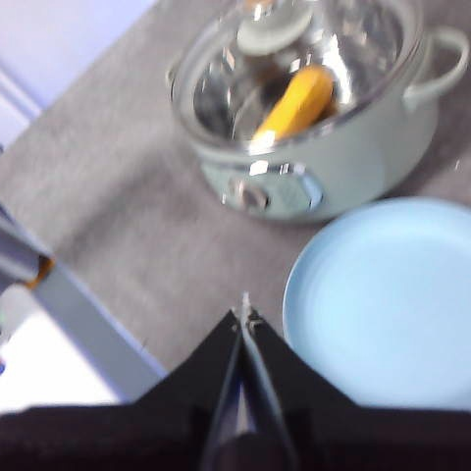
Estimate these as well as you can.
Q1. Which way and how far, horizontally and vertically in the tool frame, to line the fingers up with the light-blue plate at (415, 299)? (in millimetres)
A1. right 148; down 117

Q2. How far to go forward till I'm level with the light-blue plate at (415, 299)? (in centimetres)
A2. 21.7

